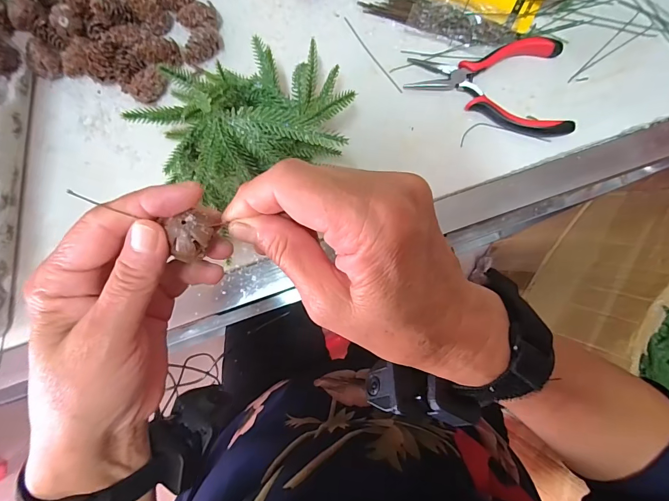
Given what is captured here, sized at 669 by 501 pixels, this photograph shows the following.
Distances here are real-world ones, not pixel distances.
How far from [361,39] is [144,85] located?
19.1cm

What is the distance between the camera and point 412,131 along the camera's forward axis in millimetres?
316

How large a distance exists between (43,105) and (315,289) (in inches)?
13.36

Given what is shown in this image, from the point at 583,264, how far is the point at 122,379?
768 millimetres

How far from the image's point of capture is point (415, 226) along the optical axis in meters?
0.135

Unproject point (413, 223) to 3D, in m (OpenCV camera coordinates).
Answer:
(0.029, -0.010, 0.134)

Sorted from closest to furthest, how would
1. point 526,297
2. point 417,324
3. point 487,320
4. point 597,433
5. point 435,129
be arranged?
point 417,324 < point 487,320 < point 597,433 < point 435,129 < point 526,297

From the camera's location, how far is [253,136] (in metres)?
0.232

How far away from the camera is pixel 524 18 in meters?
0.322

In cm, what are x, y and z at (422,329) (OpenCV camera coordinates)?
(3.6, 3.2, 14.8)

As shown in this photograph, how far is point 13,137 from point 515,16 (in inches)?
17.31

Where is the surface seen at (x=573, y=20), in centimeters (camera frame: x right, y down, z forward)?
(21.2, -20.4, 32.6)

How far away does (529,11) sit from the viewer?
323 millimetres

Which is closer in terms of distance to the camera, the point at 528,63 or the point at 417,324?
the point at 417,324

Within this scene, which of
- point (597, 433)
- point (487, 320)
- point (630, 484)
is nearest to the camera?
point (487, 320)

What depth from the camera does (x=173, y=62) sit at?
31.4 cm

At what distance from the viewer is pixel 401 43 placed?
1.062 feet

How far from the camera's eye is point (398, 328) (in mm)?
145

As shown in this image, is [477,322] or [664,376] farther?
[664,376]

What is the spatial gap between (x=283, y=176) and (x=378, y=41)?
0.251 m

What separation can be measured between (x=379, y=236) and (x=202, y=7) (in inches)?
12.04

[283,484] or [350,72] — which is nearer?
[283,484]

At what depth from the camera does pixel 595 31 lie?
1.059 feet
